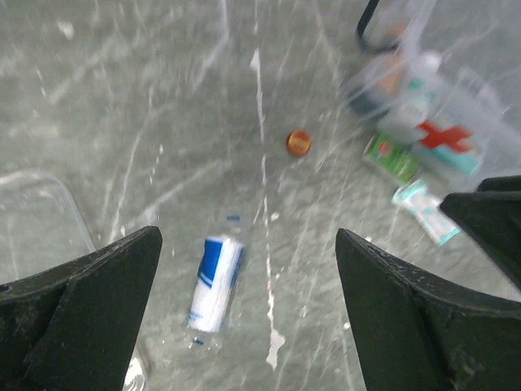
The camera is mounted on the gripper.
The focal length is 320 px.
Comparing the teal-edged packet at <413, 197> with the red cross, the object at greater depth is the teal-edged packet.
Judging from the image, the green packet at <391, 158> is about sixty-one millimetres long.
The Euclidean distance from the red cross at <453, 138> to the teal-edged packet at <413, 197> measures seventy-nine millimetres.
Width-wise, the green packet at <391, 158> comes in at thirty-five millimetres.
